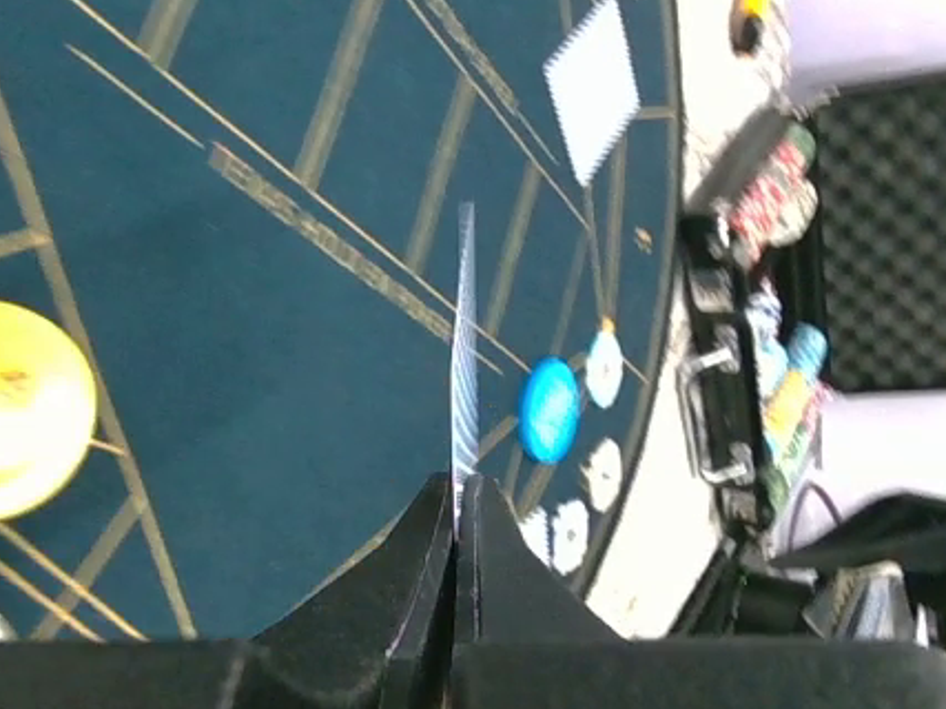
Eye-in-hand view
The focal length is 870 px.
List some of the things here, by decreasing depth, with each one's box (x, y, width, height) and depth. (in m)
- white round object: [583, 439, 40, 75], 0.493 m
- white round object: [585, 326, 40, 82], 0.482 m
- white round object: [552, 499, 37, 77], 0.464 m
- blue round lid: [518, 357, 62, 108], 0.427 m

